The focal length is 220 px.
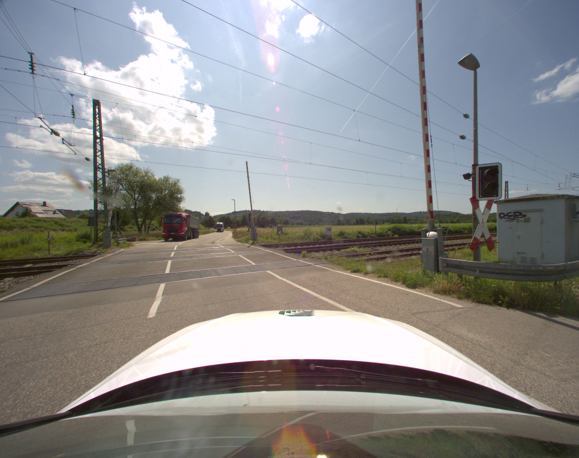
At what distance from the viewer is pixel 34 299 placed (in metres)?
5.22

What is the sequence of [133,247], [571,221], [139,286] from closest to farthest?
[139,286] → [571,221] → [133,247]

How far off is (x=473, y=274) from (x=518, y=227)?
5.62 metres

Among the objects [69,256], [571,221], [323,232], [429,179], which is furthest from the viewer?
[323,232]

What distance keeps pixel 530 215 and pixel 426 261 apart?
5.15 m

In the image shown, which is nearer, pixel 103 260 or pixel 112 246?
pixel 103 260

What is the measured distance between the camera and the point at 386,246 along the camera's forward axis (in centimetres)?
1704

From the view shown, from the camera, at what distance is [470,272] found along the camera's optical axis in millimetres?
4589

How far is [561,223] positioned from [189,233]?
107 ft

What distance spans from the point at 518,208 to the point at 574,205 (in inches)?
57.1

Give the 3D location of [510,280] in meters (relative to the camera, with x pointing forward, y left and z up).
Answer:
(4.26, -4.26, -1.03)

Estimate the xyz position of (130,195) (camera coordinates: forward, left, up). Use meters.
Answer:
(35.90, 26.97, 5.32)

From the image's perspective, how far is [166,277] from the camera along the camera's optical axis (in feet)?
23.8

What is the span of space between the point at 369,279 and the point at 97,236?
20.5m

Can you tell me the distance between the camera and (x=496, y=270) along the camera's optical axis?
428 cm

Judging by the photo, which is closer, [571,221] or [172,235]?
[571,221]

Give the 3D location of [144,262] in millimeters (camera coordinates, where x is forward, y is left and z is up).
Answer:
(10112, 6972, -1608)

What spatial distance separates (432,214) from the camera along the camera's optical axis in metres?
5.93

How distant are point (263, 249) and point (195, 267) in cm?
593

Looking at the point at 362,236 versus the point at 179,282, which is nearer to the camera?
the point at 179,282

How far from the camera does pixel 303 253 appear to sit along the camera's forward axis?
1139 centimetres

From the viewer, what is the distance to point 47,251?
14.3m

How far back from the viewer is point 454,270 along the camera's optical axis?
487 cm
